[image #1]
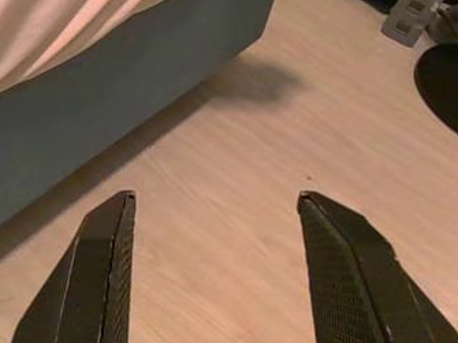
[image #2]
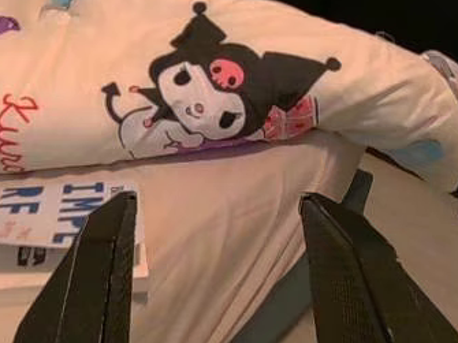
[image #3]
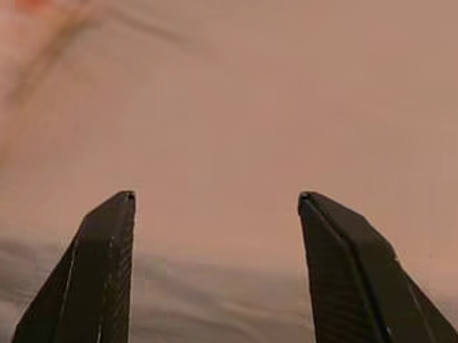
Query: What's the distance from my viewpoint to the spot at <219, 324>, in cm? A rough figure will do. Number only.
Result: 45
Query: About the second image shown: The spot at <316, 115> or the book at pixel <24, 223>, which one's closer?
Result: book at pixel <24, 223>
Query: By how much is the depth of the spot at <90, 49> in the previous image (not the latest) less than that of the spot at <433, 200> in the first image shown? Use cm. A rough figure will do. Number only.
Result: 31
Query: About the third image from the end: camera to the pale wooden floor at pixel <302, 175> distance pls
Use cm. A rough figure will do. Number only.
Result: 88
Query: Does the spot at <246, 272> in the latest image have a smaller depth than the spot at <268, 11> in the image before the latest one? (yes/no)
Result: Yes
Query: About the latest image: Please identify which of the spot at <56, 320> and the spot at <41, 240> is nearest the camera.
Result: spot at <56, 320>
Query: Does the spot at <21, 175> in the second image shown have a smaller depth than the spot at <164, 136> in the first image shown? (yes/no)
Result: Yes
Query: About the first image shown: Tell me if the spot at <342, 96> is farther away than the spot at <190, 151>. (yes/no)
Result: Yes
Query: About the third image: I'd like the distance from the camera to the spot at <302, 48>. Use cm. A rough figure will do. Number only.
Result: 80
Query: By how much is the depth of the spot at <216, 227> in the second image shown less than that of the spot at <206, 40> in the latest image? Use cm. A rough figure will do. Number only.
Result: 23
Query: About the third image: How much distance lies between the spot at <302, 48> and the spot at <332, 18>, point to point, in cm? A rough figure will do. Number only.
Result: 11
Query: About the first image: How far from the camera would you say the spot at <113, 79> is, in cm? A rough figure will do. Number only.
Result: 60
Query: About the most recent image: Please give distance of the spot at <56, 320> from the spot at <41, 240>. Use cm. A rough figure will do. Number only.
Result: 38
